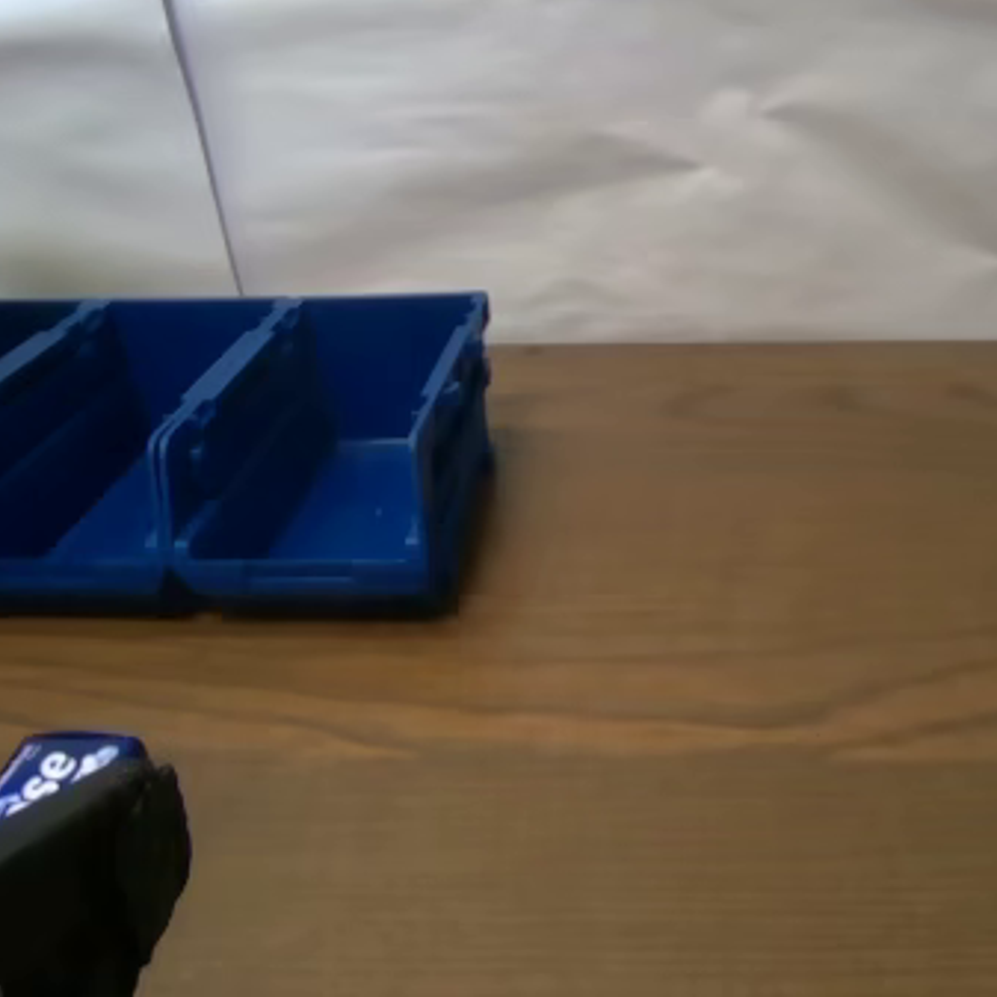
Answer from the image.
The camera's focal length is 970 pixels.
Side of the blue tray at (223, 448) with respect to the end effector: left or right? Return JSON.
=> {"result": "left"}
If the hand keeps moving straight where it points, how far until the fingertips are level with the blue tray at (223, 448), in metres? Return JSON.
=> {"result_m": 0.271}
